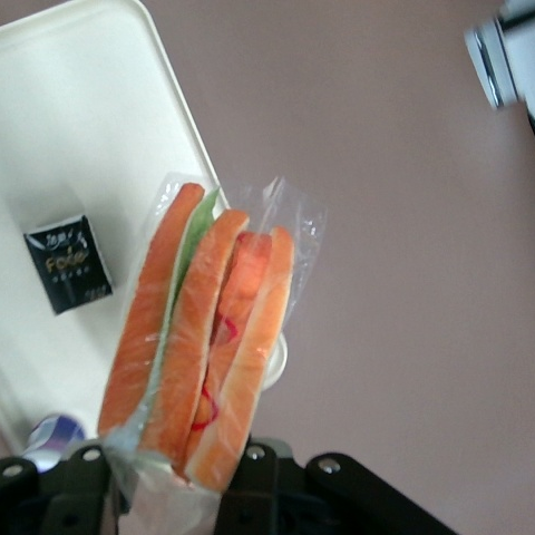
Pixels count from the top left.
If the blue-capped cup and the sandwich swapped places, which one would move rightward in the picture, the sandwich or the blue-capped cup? the blue-capped cup
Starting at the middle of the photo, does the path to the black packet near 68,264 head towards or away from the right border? away from
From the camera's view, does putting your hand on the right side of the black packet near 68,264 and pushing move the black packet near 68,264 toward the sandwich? no
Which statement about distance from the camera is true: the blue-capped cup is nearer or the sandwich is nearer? the sandwich is nearer
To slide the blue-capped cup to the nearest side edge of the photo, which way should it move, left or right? left
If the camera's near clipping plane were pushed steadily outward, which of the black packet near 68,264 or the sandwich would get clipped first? the sandwich
